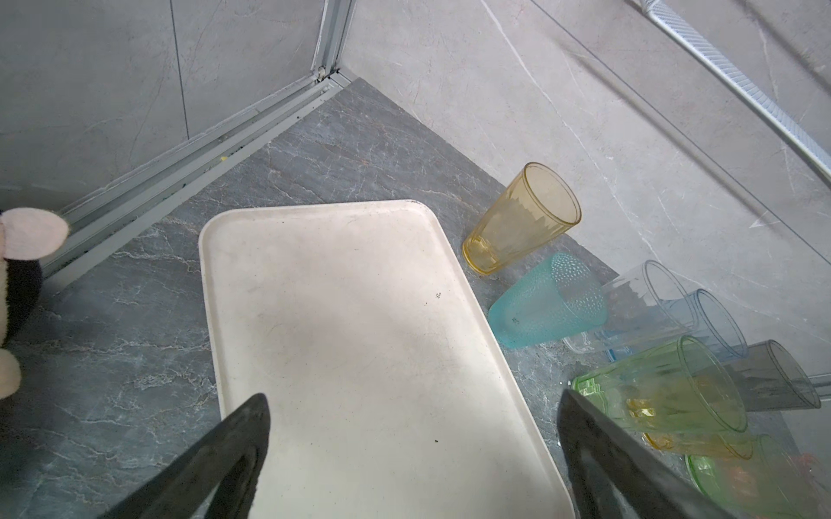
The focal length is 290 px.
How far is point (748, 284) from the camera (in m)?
0.555
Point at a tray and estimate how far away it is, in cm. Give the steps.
Position in the image: (347, 325)
Opposite edges: (215, 374), (503, 357)
Size in pixels = sqrt((503 - 215)^2 + (374 - 357)^2) = 289 px
True size ≈ 28.8 cm
Distance from the camera = focal length * true size / size in pixels = 290 * 28.8 / 289 = 28.9 cm
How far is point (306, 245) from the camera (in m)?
0.310
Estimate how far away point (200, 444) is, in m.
0.071
